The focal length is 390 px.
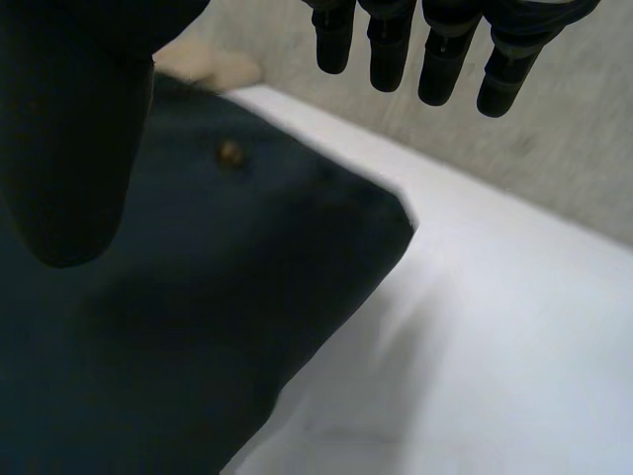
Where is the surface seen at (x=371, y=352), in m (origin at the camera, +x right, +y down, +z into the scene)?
(0.034, 0.070, 0.231)

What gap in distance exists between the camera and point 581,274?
15.93 inches

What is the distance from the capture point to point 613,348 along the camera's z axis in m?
0.301

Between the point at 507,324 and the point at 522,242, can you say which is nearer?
the point at 507,324

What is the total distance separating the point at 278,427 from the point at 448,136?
0.544m

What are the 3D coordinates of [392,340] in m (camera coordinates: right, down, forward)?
(0.049, 0.067, 0.243)

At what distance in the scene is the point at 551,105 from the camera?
52.2cm

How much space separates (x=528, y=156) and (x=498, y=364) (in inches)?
16.10

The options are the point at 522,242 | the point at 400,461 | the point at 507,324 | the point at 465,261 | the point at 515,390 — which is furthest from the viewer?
the point at 522,242

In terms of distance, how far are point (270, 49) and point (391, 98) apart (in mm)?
261

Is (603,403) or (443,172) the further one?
(443,172)

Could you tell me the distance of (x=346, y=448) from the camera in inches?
6.93

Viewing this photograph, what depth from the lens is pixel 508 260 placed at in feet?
1.259

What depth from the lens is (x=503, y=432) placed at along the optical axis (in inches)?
8.09

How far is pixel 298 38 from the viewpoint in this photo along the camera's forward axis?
2.276ft

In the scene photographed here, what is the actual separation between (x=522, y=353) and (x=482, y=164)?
395 millimetres

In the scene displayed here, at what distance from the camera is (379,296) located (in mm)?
279

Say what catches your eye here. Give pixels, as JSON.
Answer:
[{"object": "small button", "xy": [230, 151]}]
